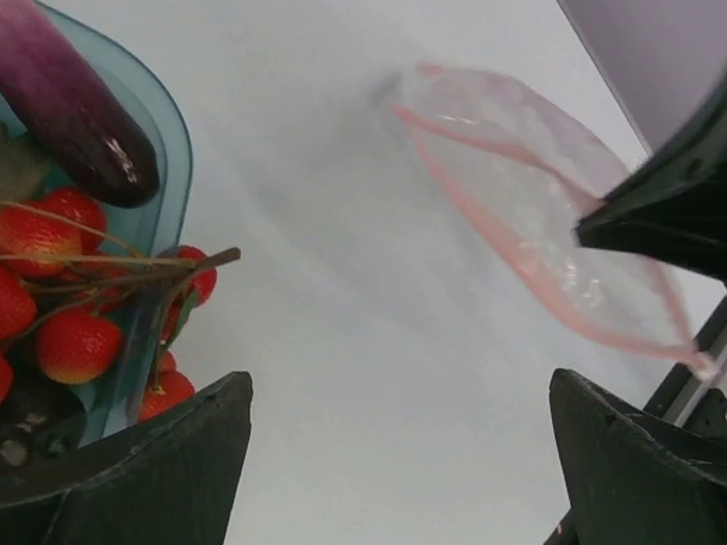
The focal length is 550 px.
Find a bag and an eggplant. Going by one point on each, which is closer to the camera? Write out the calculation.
Bag: at (542, 217), depth ≈ 51.0 cm
Eggplant: at (59, 93), depth ≈ 26.7 cm
Depths: 26.7 < 51.0
Closer to the camera: eggplant
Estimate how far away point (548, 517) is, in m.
0.48
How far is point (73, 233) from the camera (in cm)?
27.8
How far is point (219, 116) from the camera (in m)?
0.40
